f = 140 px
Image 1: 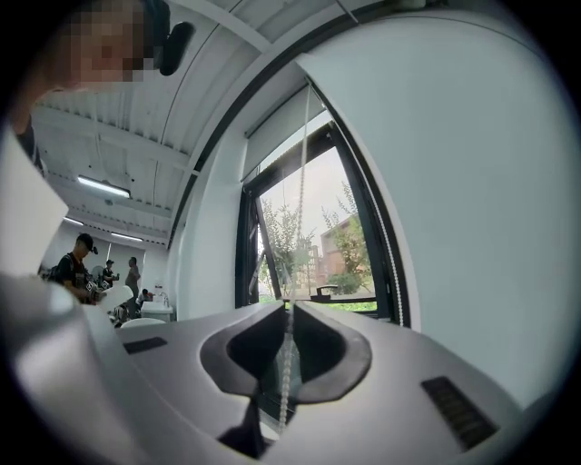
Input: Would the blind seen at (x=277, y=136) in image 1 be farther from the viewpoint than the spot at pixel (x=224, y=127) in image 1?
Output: No
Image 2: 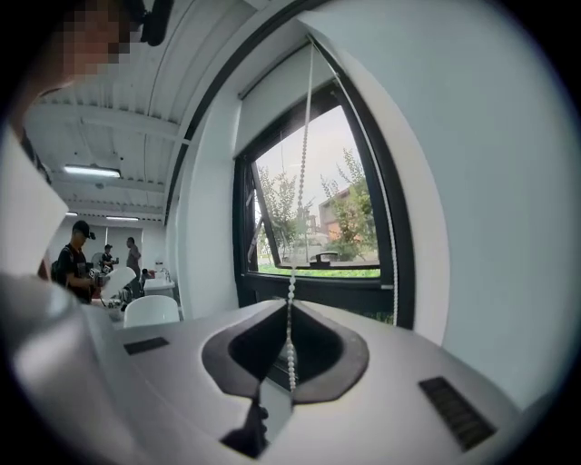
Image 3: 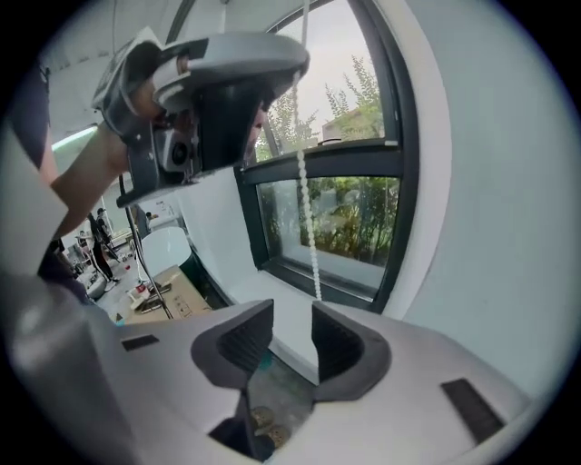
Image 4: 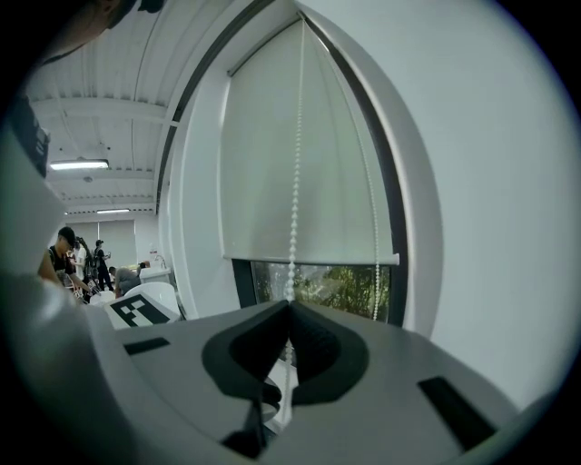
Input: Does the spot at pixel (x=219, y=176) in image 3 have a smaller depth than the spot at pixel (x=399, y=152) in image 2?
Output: No
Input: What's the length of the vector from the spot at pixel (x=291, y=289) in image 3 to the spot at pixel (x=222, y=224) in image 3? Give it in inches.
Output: 20.5 inches
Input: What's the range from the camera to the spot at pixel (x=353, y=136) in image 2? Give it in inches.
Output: 14.1 inches
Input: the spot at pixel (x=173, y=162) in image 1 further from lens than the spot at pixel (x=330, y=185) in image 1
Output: Yes
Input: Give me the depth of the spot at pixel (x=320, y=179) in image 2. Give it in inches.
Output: 24.0 inches
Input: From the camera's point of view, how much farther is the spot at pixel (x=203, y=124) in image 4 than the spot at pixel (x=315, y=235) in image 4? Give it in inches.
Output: 8.8 inches
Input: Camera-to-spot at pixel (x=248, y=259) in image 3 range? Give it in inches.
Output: 33.7 inches
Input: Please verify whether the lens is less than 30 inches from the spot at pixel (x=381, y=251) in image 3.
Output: Yes
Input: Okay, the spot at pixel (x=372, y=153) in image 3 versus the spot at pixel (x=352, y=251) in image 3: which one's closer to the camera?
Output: The spot at pixel (x=372, y=153) in image 3
